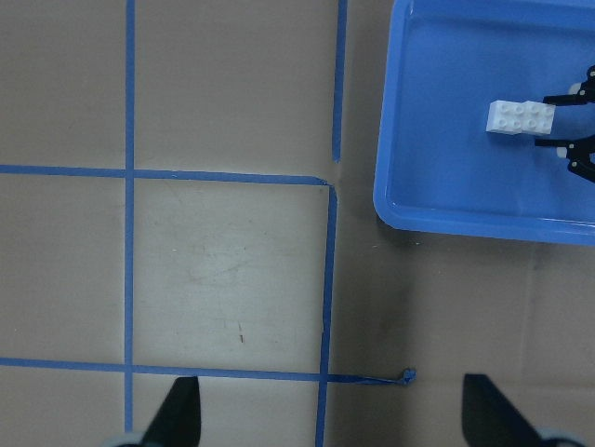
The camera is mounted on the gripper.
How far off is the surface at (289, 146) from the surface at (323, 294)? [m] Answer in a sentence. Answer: It comes to 0.175 m.
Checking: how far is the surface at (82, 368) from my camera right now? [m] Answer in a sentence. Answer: The camera is 0.520 m from the surface at (82, 368).
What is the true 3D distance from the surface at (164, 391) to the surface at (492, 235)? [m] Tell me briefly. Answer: 0.418 m or so.
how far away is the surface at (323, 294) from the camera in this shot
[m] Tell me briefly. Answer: Estimated at 0.509 m.
